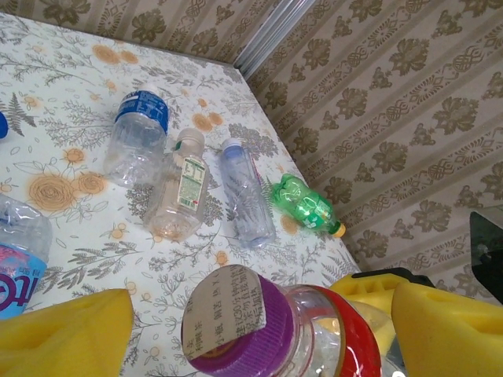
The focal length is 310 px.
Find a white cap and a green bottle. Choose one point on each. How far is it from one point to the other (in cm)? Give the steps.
White cap: pixel (231, 141), depth ≈ 50.4 cm
Green bottle: pixel (306, 206), depth ≈ 53.5 cm
Gap across the image ≈ 16.8 cm
Depth gap = 53.5 - 50.4 = 3.1 cm
Total distance = √(gap across the image² + depth gap²) = √(16.8² + 3.1²) = 17.1 cm
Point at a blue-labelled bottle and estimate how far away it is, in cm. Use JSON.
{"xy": [134, 159], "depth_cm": 36.0}
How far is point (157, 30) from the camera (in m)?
0.573
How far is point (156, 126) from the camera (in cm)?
38.2
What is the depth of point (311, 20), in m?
0.674
